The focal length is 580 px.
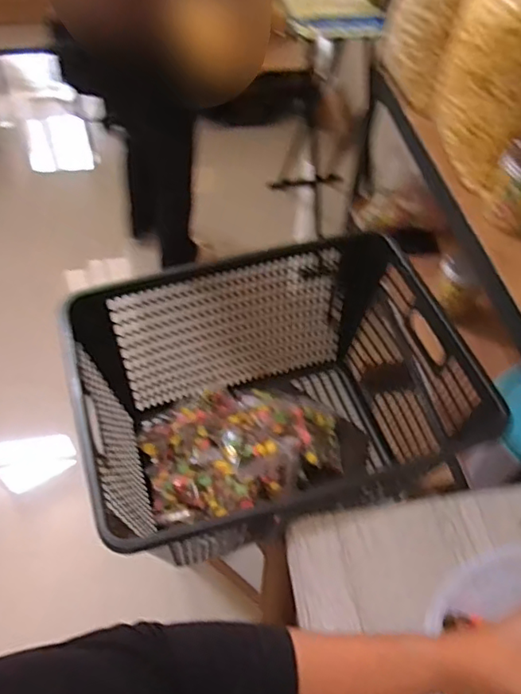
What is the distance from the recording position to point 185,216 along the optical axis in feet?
5.988

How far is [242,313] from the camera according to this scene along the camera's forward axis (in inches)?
40.46

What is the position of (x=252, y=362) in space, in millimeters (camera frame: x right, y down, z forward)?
(-16, 31, 1120)

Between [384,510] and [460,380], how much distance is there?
0.243m

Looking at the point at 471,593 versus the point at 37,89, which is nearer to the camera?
the point at 471,593

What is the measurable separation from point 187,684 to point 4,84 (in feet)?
8.841

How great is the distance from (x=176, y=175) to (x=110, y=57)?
34.5cm

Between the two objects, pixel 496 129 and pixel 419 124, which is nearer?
pixel 496 129

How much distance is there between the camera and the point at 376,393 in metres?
1.067

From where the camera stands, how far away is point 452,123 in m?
0.929

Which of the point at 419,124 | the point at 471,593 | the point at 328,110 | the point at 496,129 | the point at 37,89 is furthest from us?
the point at 37,89

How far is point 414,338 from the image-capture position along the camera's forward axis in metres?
0.958

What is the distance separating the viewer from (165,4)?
1.433 meters

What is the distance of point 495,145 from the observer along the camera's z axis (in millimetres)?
884

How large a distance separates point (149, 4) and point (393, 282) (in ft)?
3.244

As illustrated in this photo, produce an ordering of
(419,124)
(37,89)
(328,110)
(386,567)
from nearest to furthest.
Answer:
(386,567)
(419,124)
(328,110)
(37,89)

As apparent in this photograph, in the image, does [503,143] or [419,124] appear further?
[419,124]

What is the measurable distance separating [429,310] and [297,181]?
55.59 inches

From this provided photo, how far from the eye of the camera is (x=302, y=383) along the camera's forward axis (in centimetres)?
116.3

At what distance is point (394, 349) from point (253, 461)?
319 millimetres

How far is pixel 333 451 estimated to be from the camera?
41.66 inches

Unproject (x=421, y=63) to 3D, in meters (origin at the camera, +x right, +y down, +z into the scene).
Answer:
(0.280, -0.494, 1.024)

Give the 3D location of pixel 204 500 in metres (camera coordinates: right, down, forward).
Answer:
(-0.094, 0.254, 0.946)
